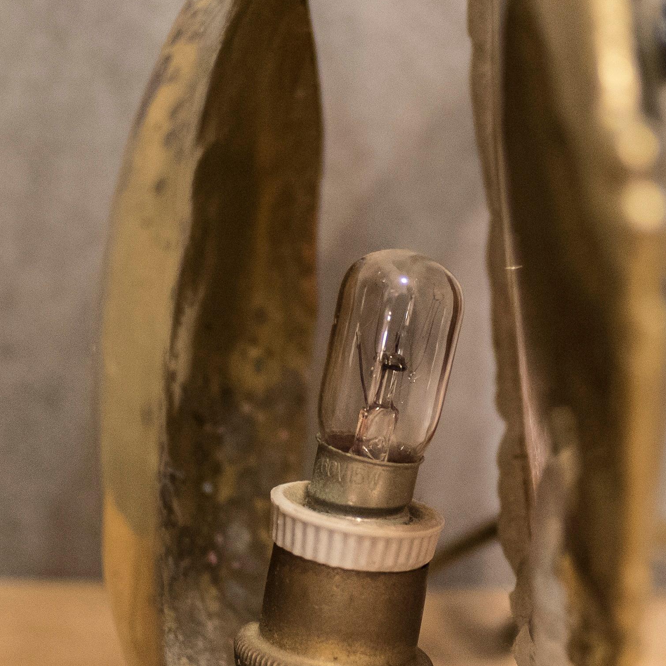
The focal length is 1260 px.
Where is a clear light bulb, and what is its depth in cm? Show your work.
Position in the image: (388, 357)
Endpoints: (367, 459), (412, 252)
Size in the image = √((412 − 367)² + (459 − 252)²) = 212 px
Real size ≈ 3.7 cm
Distance = focal length × real size ÷ size in the image = 1260 × 3.7 ÷ 212 = 22.0 cm
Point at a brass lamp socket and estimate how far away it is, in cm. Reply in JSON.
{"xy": [335, 641], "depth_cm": 19.0}
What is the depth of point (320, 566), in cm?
19.1
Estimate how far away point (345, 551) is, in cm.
19.0
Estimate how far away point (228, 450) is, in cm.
25.8
